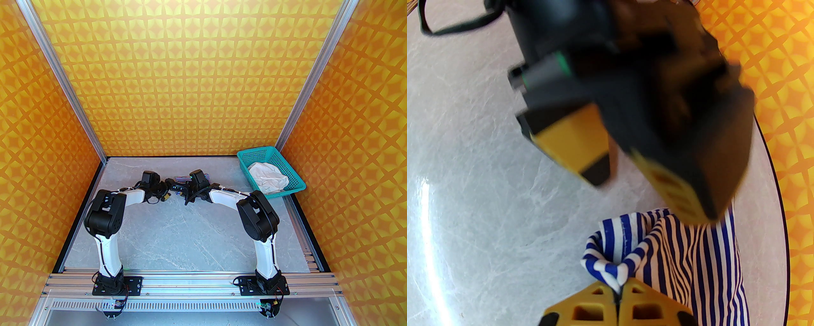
What's the camera depth reading for the point at (514, 99)?
(A) 8.8 cm
(B) 33.3 cm
(C) 17.1 cm
C
Find the distance between the striped cloth at (693, 261) and the camera.
(A) 17.3 cm
(B) 71.1 cm
(C) 35.0 cm
A
Figure out the depth difference between the point at (686, 254) and the closer point at (564, 140)
(A) 3.6 cm
(B) 2.2 cm
A
Given the point at (740, 192) and the point at (555, 164), return the one farther from the camera.
(A) the point at (555, 164)
(B) the point at (740, 192)
B
